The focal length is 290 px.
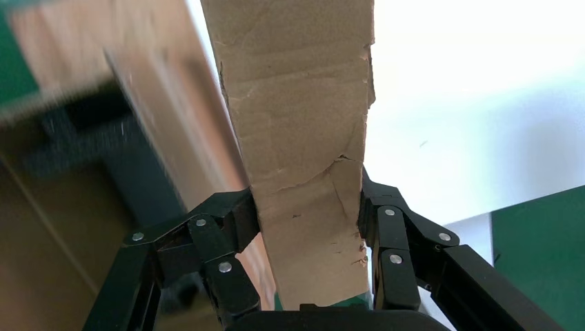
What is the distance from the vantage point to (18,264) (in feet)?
1.31

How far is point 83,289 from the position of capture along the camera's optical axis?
0.48 metres

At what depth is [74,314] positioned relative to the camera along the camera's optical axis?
456mm

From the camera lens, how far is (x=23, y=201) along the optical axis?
0.42 metres

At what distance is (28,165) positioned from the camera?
17.34 inches

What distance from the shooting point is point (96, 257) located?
1.706 ft

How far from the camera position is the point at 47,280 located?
43.1 cm

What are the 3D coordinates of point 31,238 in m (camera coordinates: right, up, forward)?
(-0.357, -0.102, 0.422)

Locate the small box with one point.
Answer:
(303, 138)

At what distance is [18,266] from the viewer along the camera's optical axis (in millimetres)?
398
